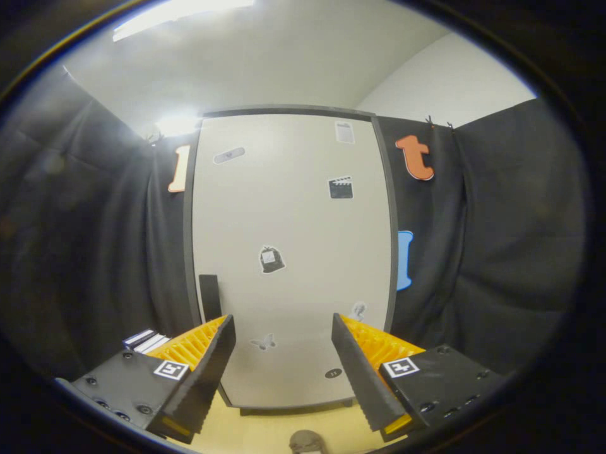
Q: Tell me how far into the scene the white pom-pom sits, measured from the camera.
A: White pom-pom not visible.
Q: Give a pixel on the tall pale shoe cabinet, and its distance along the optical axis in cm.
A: (290, 252), 32.2 centimetres
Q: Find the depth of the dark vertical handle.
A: Approximately 27.9 centimetres.
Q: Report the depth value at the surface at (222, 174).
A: Approximately 31.7 centimetres.
